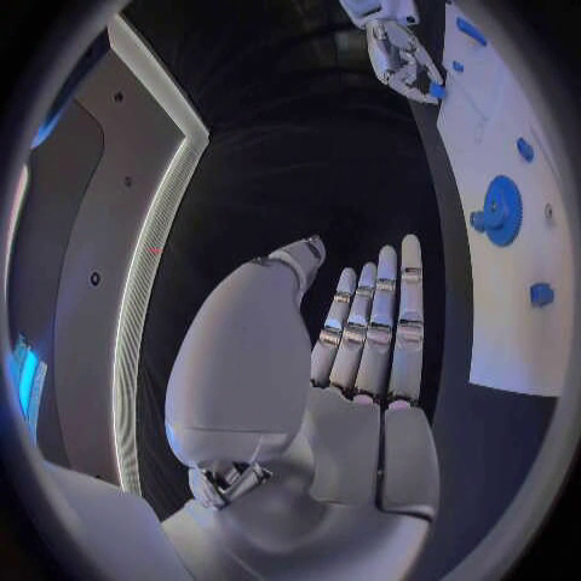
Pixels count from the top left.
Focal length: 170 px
The point at (x=160, y=173) has a depth from the camera of 91 centimeters.
The nearer to the camera, of the point at (x=222, y=149) and the point at (x=231, y=180), is the point at (x=231, y=180).
As the crow flies, the point at (x=222, y=245) to the point at (x=337, y=199) is 51 centimeters.
Between the point at (x=231, y=180) and the point at (x=352, y=185), the distance is 67 centimeters.
The real-world distance between the point at (x=249, y=138) and the point at (x=222, y=149) is approximately 28 centimeters.
